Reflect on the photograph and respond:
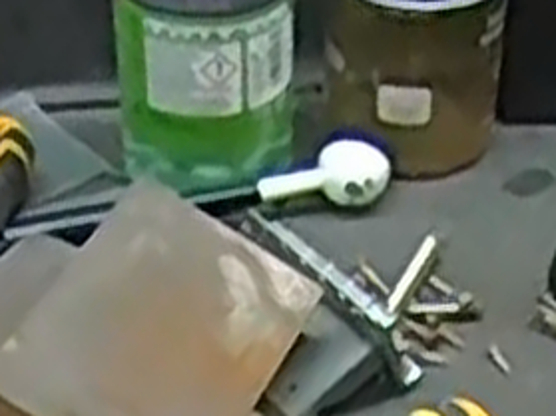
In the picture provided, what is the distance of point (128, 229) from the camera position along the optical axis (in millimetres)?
489

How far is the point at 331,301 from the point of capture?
0.517m

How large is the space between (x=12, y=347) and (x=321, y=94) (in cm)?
23.4

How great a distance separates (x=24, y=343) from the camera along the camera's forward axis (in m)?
0.446

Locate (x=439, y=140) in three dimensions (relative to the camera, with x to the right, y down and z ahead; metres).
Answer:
(0.064, -0.027, 0.622)

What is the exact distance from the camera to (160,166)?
619 millimetres

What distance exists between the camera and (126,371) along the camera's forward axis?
458 mm

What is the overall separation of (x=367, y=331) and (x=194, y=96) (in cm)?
11.6

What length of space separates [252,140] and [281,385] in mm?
116

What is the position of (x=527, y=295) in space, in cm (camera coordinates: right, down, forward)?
(8.9, 3.1, 55.6)

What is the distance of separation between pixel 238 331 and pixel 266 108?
0.124 metres

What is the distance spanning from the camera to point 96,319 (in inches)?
18.21

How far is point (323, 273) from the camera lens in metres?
0.524

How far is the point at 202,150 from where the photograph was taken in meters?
0.590

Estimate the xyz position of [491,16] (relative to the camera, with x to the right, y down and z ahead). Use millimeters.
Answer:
(83, -74, 607)

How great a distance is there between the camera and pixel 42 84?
663 mm
